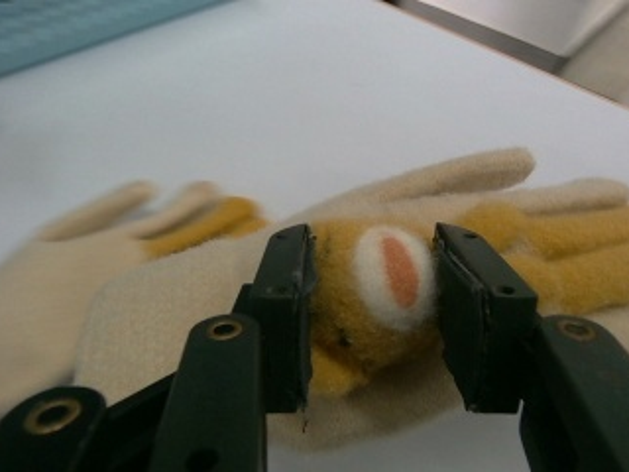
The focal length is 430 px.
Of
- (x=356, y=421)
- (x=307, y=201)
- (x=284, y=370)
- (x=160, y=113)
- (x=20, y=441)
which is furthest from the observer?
(x=160, y=113)

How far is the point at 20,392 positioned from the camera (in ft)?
0.609

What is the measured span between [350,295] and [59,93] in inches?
13.48

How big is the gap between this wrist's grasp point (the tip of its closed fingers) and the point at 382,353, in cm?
2.8

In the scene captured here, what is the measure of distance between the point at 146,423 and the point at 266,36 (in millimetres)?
394

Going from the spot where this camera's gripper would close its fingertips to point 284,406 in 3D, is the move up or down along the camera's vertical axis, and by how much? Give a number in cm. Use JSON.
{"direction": "down", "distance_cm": 2.3}

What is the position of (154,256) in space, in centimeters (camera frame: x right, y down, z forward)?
(-8.5, 1.1, 23.1)

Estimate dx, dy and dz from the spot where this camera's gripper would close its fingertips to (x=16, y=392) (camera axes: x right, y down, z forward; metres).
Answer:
(-0.140, 0.060, 0.074)

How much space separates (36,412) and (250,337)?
0.028 metres

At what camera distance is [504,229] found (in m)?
0.118

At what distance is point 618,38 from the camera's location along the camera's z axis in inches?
72.01

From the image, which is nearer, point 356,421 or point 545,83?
point 356,421

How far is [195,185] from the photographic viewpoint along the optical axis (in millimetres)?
257

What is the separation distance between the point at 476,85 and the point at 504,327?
0.333 meters

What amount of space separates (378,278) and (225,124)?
0.256 m

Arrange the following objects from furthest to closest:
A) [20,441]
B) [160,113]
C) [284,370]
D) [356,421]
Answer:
[160,113]
[356,421]
[284,370]
[20,441]

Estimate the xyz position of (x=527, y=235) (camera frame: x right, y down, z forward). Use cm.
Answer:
(6.1, 0.0, 11.9)

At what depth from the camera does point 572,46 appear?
174.7cm

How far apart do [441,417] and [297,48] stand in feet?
1.064

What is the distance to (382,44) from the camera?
1.281 ft

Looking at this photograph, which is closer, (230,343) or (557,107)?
(230,343)

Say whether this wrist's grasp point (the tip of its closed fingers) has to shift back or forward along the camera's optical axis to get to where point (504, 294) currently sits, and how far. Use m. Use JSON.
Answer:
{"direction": "back", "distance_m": 0.042}

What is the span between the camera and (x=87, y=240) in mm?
231

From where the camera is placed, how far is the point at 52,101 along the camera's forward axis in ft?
1.086

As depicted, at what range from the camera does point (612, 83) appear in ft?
5.307

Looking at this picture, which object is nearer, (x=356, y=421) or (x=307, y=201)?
(x=356, y=421)

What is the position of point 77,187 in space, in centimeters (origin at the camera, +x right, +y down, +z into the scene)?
(-14.9, -3.0, 27.6)
